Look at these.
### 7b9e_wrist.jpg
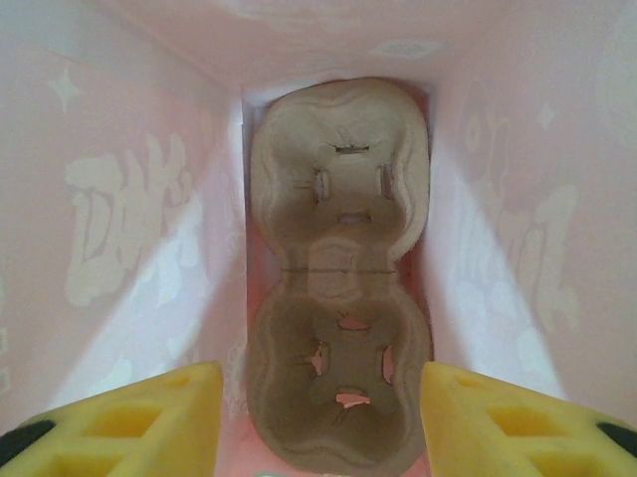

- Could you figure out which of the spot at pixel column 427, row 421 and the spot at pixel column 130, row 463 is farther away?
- the spot at pixel column 427, row 421
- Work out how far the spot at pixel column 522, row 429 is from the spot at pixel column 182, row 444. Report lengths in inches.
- 2.5 inches
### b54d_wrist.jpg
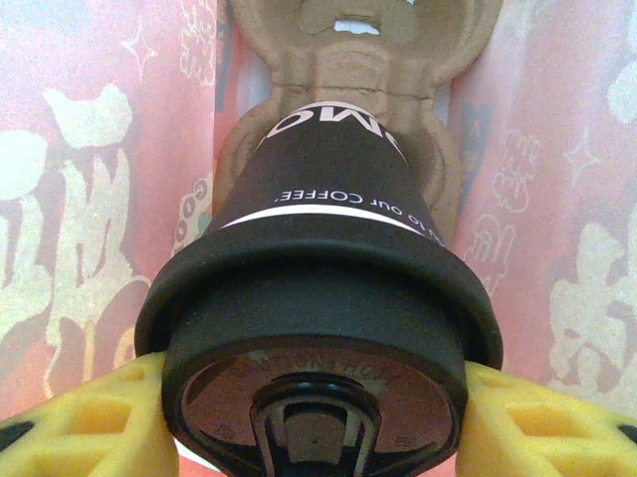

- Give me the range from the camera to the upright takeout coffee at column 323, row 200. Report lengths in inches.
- 3.4 inches
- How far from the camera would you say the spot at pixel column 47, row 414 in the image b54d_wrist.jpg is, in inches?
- 2.6 inches
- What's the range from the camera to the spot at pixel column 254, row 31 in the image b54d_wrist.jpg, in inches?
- 6.8 inches
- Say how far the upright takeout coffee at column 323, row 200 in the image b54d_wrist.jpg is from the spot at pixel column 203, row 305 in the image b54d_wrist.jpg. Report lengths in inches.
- 1.3 inches
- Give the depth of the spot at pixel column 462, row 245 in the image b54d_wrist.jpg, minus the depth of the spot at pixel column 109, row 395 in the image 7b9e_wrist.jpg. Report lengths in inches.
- 5.3 inches
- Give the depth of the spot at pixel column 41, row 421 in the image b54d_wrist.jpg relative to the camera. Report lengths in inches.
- 2.5 inches
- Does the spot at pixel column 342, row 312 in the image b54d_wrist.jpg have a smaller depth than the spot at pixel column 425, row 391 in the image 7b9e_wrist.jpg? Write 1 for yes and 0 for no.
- 1
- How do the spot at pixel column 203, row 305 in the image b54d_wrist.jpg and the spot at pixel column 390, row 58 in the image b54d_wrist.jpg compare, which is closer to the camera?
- the spot at pixel column 203, row 305 in the image b54d_wrist.jpg
